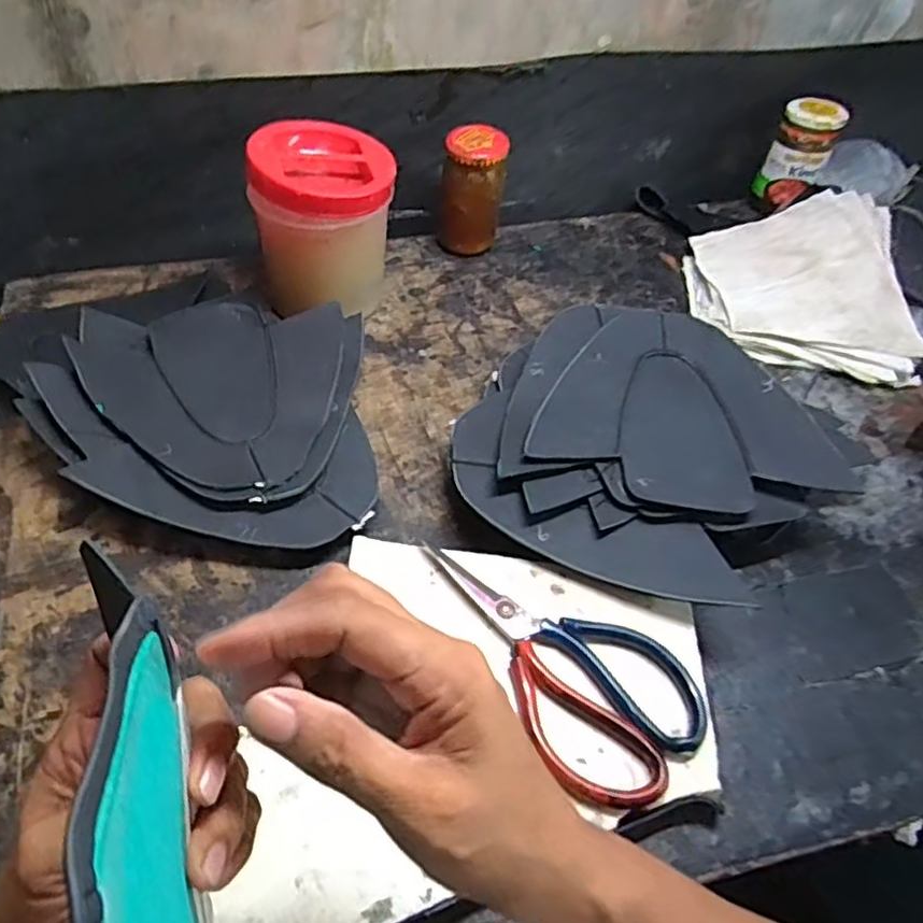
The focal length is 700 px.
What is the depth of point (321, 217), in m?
0.57
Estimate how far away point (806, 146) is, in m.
0.72
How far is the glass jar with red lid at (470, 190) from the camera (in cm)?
70.5
